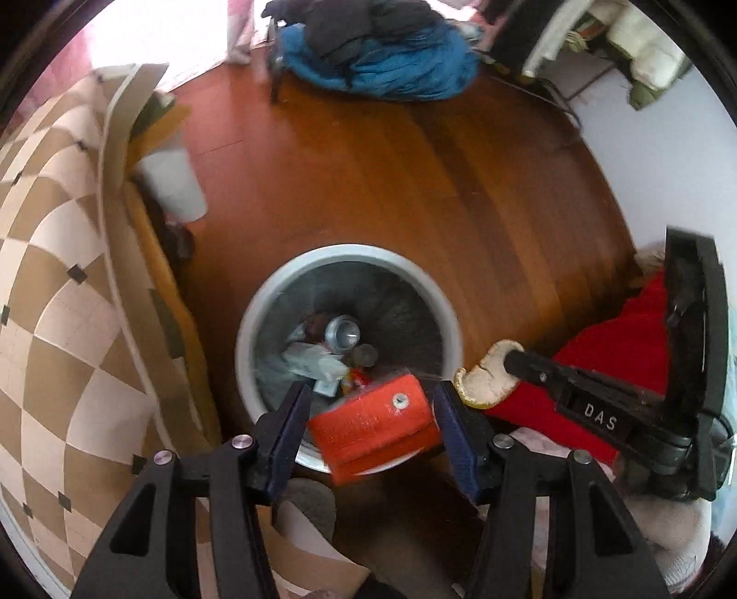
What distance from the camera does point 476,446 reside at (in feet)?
0.25

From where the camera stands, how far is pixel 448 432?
94 mm

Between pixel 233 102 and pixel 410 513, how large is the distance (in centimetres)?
125.3

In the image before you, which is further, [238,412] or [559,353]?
[559,353]

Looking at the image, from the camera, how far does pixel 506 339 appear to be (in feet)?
2.40

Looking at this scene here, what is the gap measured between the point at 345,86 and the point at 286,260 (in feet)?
1.69

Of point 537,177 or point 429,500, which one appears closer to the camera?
point 429,500

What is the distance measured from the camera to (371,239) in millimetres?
659

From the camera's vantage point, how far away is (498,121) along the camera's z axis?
893 millimetres

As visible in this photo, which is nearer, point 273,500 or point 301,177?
point 273,500

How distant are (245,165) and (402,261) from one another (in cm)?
52.2

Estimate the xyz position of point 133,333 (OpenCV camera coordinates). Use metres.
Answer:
(-0.149, 0.014, 0.132)

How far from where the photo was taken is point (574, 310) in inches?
33.15

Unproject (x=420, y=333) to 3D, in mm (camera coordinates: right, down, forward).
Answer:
(74, 34, 416)

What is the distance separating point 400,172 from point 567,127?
126.7cm

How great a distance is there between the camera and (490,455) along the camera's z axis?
7.2 centimetres

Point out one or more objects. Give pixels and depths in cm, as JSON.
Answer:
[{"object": "grey trash bin", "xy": [276, 295], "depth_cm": 31.5}, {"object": "can", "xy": [343, 334], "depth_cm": 48.7}, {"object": "wooden floor", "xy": [414, 184], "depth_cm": 71.8}]

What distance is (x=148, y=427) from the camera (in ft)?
0.37
